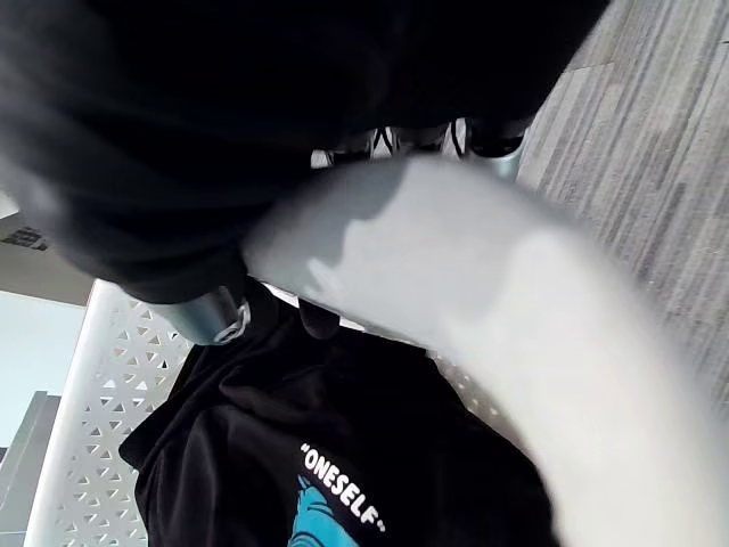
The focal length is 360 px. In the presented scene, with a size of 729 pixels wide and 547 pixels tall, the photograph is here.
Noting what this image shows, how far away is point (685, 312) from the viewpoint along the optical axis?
1.607 ft

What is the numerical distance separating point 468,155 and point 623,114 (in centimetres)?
71.3

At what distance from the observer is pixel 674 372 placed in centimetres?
6.3

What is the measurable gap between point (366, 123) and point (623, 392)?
66mm

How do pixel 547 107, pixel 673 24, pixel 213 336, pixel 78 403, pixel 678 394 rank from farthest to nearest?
pixel 547 107 > pixel 673 24 > pixel 78 403 > pixel 213 336 > pixel 678 394

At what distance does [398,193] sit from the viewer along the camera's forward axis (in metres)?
0.070

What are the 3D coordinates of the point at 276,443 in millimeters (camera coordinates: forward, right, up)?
(134, -27, -57)

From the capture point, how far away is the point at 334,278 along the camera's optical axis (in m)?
0.077

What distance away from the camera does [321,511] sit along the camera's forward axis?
0.384 feet

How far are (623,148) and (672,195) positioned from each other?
11.7 cm

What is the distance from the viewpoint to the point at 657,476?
0.061 m

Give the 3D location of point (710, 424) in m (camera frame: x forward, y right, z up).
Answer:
(0.061, 0.062, -0.023)

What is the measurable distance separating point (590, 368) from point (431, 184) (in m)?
0.044

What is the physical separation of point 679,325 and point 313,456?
59.3cm

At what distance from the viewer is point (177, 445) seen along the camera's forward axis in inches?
6.31

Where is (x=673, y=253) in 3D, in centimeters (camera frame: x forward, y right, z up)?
(51.4, 46.6, 5.3)

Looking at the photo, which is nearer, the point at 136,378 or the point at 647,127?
the point at 136,378

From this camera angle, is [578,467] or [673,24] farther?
[673,24]

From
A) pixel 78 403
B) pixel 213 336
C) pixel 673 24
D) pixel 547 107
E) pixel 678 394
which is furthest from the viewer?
pixel 547 107

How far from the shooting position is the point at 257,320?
4.27 inches

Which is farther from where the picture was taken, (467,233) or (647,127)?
(647,127)

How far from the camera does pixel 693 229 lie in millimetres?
503
